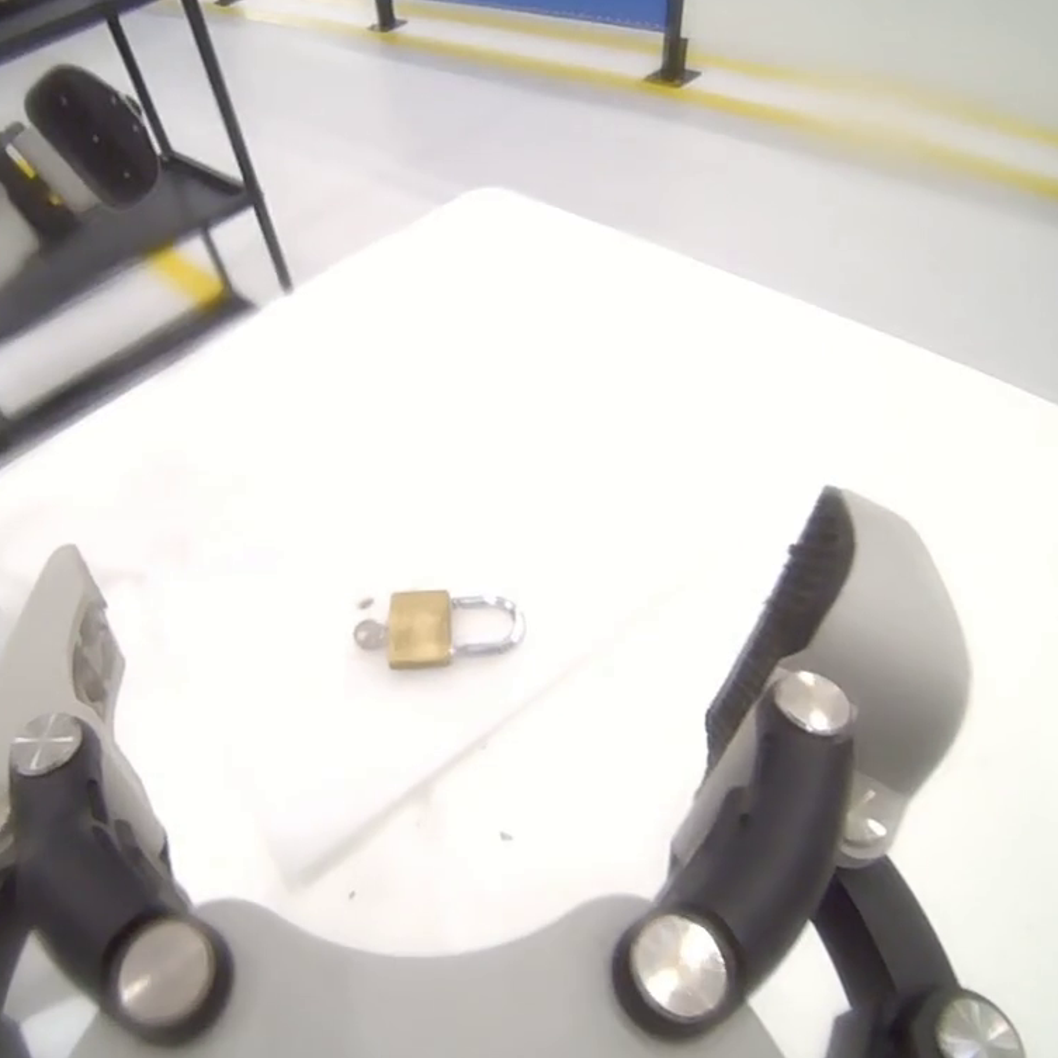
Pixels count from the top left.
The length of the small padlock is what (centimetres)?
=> 9.7 centimetres
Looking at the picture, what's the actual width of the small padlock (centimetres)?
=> 4.4 centimetres
